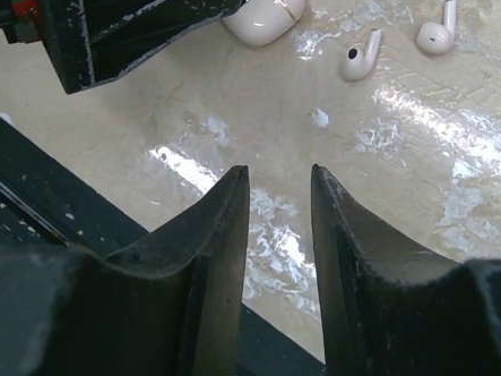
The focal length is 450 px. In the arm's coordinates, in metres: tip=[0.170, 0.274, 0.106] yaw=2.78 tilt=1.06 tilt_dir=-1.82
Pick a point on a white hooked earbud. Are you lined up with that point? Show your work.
White hooked earbud: pixel (357, 63)
Spot straight below the gripper: (316, 185)
Gap right in the image ≈ 0.025 m
Gap up in the image ≈ 0.061 m
Image right, in the arm's axes = (cos(yaw), sin(yaw)) = (cos(2.78), sin(2.78)) = (-0.935, 0.354)
Image up, in the arm's axes = (-sin(yaw), cos(yaw)) = (-0.354, -0.935)
Move = gap right × image right + gap up × image up = 0.025 × (-0.935, 0.354) + 0.061 × (-0.354, -0.935) = (-0.045, -0.048) m
Goal = tip + move = (0.170, 0.274) + (-0.045, -0.048) = (0.125, 0.226) m
Distance to move = √((-0.045)² + (-0.048)²) = 0.066 m
Lined up (within 0.02 m)? 0.066 ≥ 0.02, so no
